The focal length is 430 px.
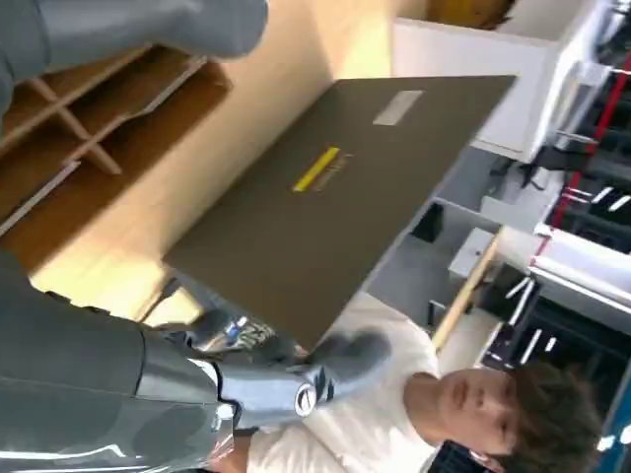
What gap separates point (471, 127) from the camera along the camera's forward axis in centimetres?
41.3

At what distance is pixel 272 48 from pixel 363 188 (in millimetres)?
203

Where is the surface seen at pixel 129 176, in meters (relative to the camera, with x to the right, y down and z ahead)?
(-0.120, -0.038, 0.265)

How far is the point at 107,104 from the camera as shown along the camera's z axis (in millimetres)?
264

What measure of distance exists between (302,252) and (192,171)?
0.171 meters

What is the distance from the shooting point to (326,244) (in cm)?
39.0

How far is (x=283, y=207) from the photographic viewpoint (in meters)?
0.458

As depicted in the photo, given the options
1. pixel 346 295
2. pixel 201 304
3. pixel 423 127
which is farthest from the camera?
pixel 201 304

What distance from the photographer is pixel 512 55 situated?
1.948 ft

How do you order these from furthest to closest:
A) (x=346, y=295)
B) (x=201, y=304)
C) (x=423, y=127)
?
(x=201, y=304) > (x=423, y=127) > (x=346, y=295)

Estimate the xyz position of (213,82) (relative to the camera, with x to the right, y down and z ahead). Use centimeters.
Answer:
(-7.3, -11.0, 30.0)

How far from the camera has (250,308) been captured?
0.372 metres

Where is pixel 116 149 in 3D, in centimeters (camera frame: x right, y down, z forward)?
(-13.6, -6.0, 28.1)

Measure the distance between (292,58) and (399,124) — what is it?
0.531 feet

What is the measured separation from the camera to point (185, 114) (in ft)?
0.949

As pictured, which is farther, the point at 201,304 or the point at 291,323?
the point at 201,304

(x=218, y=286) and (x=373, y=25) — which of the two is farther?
(x=373, y=25)

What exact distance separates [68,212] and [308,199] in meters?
0.245

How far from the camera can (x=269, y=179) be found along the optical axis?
508mm

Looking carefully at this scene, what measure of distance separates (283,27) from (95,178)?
31.2 centimetres

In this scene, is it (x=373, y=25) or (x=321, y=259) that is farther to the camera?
(x=373, y=25)

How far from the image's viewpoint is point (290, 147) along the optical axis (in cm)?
54.2

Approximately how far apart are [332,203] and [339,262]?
3.24 inches
